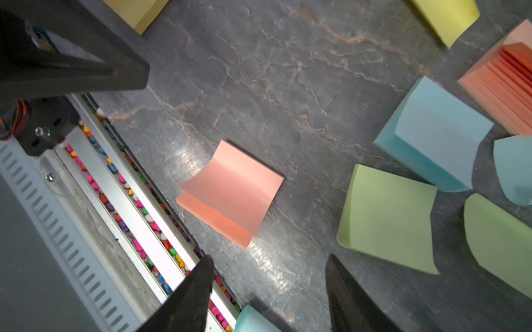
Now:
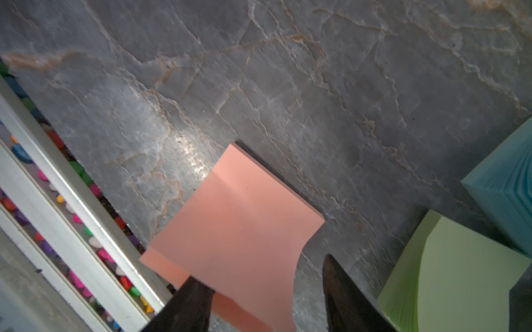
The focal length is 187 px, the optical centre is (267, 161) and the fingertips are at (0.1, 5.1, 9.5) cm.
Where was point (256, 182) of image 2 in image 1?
[239, 160]
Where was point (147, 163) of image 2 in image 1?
[178, 160]
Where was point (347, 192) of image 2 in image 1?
[298, 160]
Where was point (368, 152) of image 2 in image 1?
[306, 133]
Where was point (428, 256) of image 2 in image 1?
[357, 194]
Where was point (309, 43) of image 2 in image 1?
[260, 80]
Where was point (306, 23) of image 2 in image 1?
[256, 71]
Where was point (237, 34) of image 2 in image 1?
[221, 83]
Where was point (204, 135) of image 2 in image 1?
[208, 140]
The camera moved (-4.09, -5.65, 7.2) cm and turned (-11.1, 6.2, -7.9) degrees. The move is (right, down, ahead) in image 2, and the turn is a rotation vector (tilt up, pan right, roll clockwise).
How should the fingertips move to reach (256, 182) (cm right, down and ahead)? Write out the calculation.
Same point in image 1: (239, 160)
Lens distortion: small
With the camera's turn undone = (239, 160) rotated by (11.1, -6.2, 7.9) degrees = (220, 117)
Parallax in y = 117 - 182 = -65 px
Pixels from centre = 117 - 161 = -44 px
Depth = (focal length × move down - pixels from centre × move ahead) / parallax = (187 × (-5.65) - (-44) × 7.2) / (-65) = (-1056.55 - (-316.8)) / (-65) = -739.75 / (-65) = 11.4 cm
Right of the camera = (x - centre x) × depth / focal length = (256 - 267) × 11.4 / 187 = -0.7 cm
Down from the camera = (y - centre y) × depth / focal length = (182 - 161) × 11.4 / 187 = 1.3 cm
Offset = (right, down, depth) - fingertips = (-0.7, 1.3, 11.4) - (0.1, 5.1, 9.5) = (-0.8, -3.8, 1.9) cm
Would closing now pinch that exact spot? no
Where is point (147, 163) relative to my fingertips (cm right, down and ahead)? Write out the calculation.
Same point in image 1: (178, 160)
Lens distortion: small
With the camera's turn undone = (178, 160) rotated by (11.1, -6.2, 7.9) degrees = (153, 107)
Parallax in y = 107 - 163 = -56 px
Pixels from centre = 107 - 161 = -54 px
Depth = (focal length × move down - pixels from centre × move ahead) / parallax = (187 × (-5.65) - (-54) × 7.2) / (-56) = (-1056.55 - (-388.8)) / (-56) = -667.75 / (-56) = 11.9 cm
Right of the camera = (x - centre x) × depth / focal length = (147 - 267) × 11.9 / 187 = -7.6 cm
Down from the camera = (y - centre y) × depth / focal length = (163 - 161) × 11.9 / 187 = 0.1 cm
Offset = (right, down, depth) - fingertips = (-7.6, 0.1, 11.9) - (0.1, 5.1, 9.5) = (-7.7, -5.0, 2.4) cm
Would closing now pinch that exact spot? no
